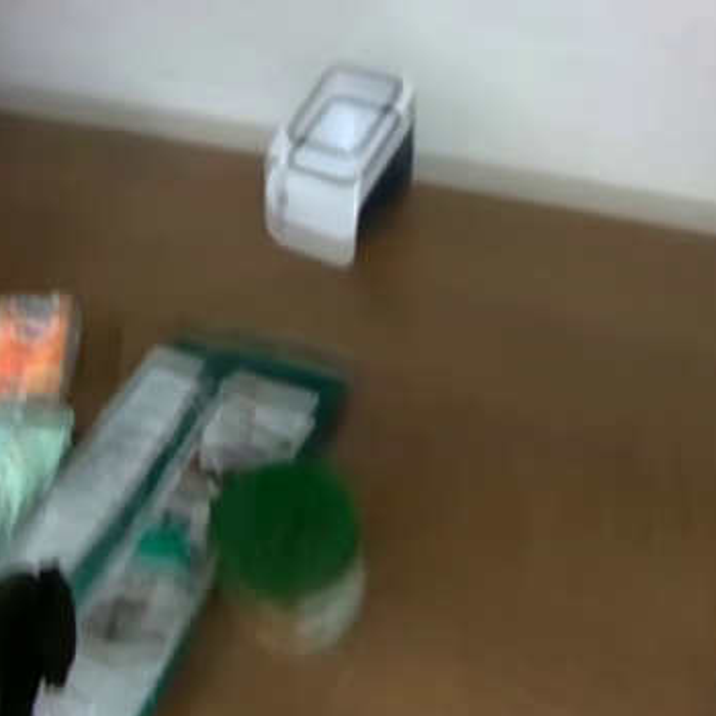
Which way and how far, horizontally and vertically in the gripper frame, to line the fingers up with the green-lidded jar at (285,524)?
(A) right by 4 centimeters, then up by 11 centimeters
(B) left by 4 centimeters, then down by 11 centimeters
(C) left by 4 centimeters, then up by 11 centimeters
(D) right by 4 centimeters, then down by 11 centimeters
(B) left by 4 centimeters, then down by 11 centimeters
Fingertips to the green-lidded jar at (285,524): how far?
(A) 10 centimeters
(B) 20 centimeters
(B) 20 centimeters
